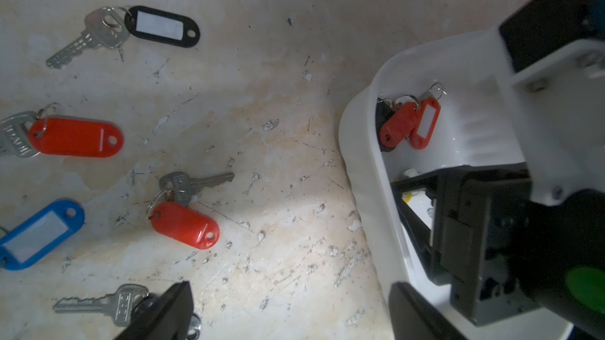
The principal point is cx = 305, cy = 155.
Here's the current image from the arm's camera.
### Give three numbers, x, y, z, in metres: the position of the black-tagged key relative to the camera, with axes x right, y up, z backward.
(-0.104, 0.090, -0.172)

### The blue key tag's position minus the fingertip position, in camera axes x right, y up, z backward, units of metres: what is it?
(-0.163, 0.004, -0.052)

